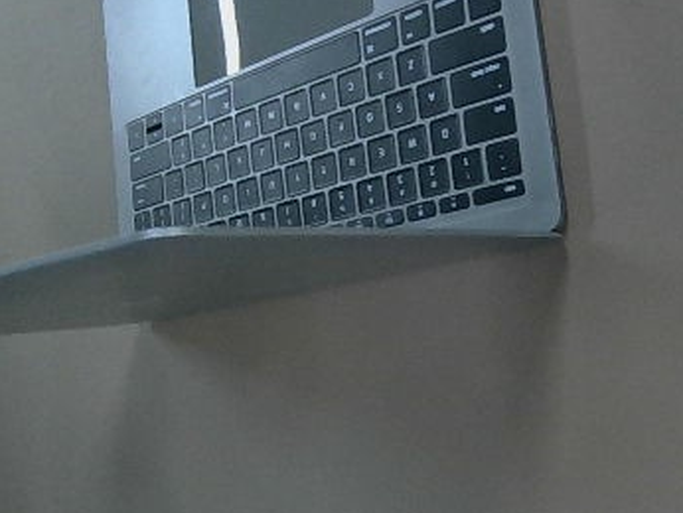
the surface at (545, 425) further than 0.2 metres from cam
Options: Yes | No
Yes
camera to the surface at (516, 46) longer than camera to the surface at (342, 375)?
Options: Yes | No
No
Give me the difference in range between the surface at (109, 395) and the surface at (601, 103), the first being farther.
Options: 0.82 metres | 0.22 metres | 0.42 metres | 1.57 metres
0.22 metres
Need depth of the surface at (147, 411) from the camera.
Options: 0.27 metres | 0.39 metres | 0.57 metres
0.57 metres
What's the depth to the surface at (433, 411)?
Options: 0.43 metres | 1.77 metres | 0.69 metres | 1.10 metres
0.43 metres
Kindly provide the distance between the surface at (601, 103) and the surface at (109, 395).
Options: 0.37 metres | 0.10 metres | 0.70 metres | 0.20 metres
0.37 metres
